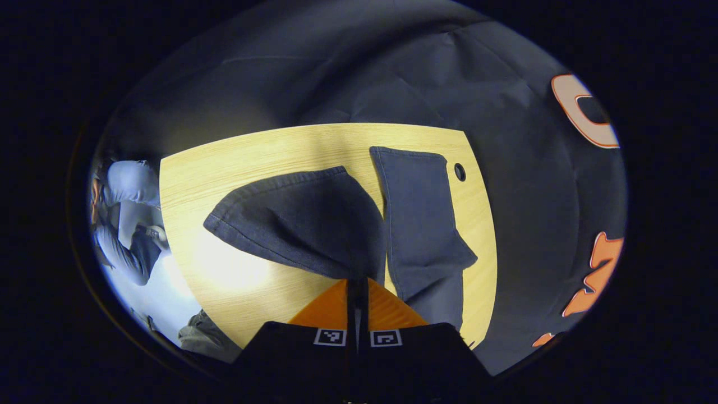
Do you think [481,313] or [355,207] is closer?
[355,207]

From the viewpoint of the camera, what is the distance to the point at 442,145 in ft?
1.533

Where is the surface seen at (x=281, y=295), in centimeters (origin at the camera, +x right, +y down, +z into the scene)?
(-11.5, 15.3, 22.2)

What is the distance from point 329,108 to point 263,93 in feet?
1.232

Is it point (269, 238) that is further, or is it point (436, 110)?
point (436, 110)

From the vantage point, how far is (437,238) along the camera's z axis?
0.369 m

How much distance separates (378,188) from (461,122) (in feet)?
1.735

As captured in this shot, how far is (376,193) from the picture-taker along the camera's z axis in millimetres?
326

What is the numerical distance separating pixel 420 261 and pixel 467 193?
0.310 m

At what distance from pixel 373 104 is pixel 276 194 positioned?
0.669 m

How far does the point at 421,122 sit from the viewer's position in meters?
0.644

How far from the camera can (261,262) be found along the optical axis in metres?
0.218

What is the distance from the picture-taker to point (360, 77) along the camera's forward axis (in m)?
0.549

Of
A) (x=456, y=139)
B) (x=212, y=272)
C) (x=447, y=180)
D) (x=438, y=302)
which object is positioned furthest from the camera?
(x=456, y=139)

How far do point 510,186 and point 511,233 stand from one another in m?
0.191

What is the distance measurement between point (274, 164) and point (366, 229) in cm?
18.9

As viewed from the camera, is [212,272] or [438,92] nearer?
[212,272]

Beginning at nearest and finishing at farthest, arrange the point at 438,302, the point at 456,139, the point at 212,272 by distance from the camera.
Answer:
the point at 212,272
the point at 438,302
the point at 456,139

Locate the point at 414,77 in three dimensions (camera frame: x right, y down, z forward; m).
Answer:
(0.217, -0.561, 0.493)

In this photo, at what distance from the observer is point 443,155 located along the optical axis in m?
0.455

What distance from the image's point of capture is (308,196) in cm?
25.5

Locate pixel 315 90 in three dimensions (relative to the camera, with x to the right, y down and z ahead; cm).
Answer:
(-17.3, -53.6, 57.3)

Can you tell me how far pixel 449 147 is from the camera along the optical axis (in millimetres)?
483
